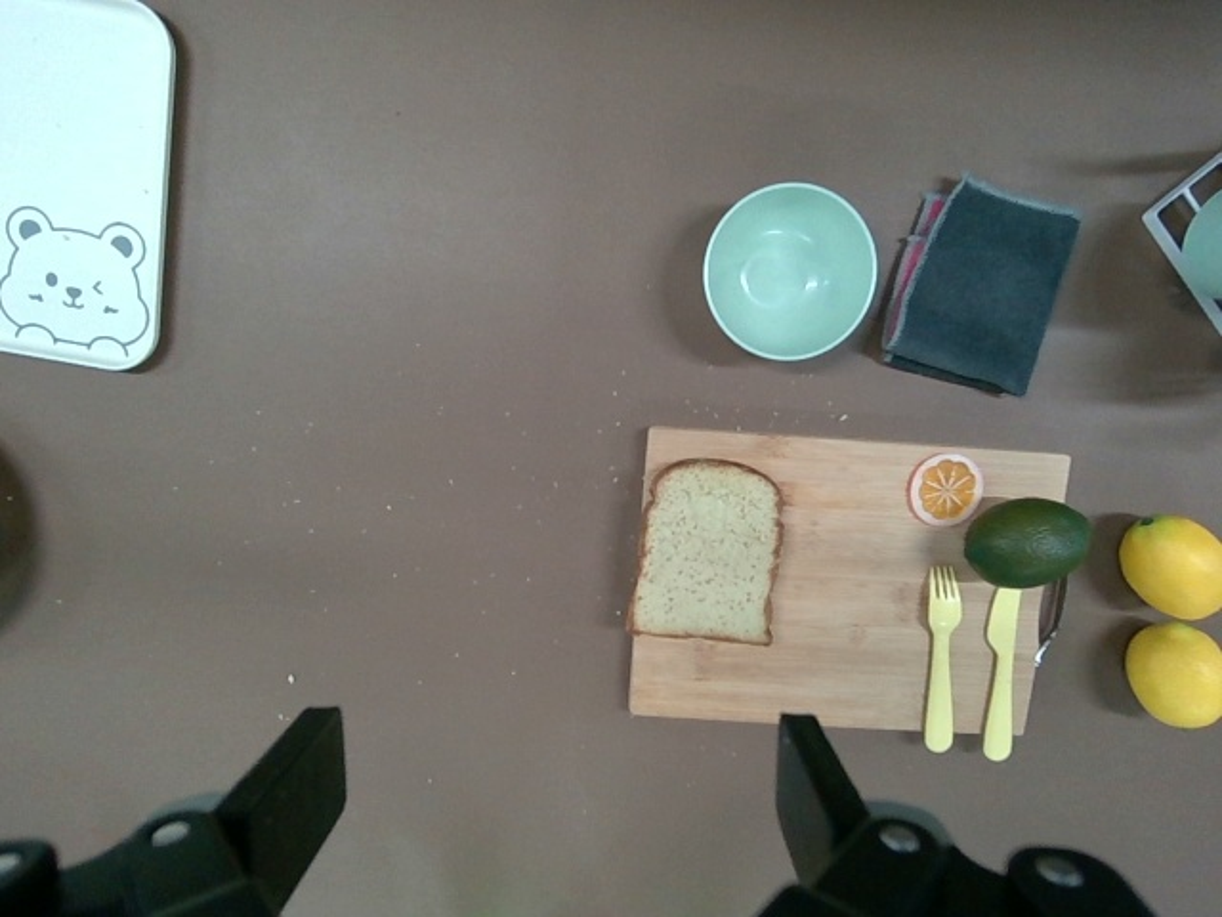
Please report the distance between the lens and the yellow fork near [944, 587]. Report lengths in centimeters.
Relative to the camera, the yellow fork near [944, 587] sits at a depth of 57.4 centimeters.

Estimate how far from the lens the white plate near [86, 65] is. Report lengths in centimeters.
The depth of the white plate near [86, 65] is 53.5 centimeters.

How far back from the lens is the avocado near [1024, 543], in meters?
The avocado near [1024, 543] lies at roughly 0.518 meters from the camera.

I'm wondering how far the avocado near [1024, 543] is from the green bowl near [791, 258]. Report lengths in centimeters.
The Euclidean distance from the green bowl near [791, 258] to the avocado near [1024, 543] measures 26.2 centimeters.

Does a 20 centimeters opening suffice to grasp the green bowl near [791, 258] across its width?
Yes.

